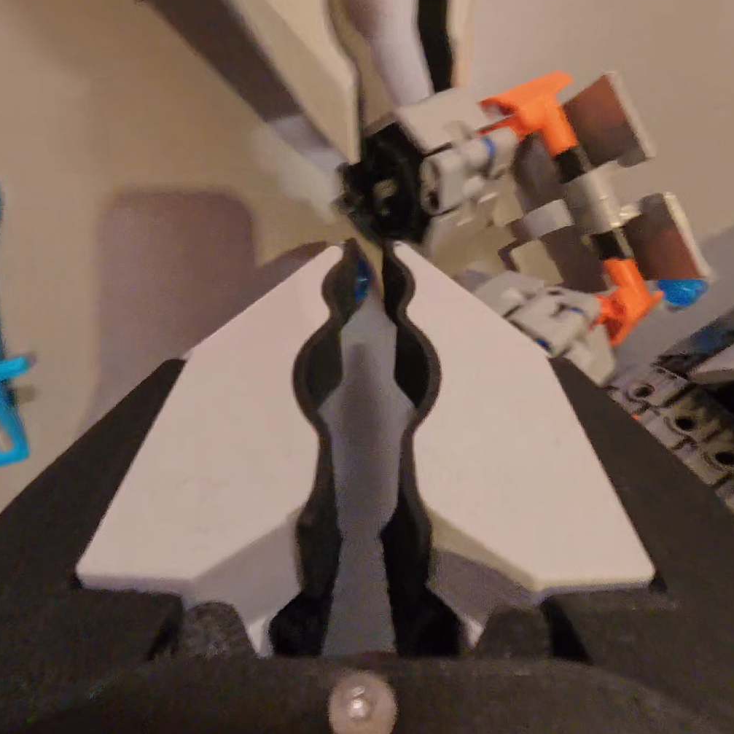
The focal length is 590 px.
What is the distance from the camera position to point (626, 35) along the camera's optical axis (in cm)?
20.0

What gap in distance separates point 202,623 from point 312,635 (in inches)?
5.26

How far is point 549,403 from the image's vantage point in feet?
0.285

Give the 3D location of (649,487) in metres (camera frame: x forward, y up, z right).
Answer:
(0.076, -0.015, 0.036)

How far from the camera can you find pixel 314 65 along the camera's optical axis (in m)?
0.131

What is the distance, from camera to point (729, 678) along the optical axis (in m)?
0.059

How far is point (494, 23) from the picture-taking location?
0.194 m

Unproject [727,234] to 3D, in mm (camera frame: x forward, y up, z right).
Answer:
(203, 48, 128)

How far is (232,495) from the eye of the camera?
0.245ft

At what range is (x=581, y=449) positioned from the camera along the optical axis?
81mm

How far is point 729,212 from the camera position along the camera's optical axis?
203 millimetres

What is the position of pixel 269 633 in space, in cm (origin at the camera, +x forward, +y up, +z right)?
(18.2, -7.7, -2.8)

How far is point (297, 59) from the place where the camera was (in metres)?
0.131
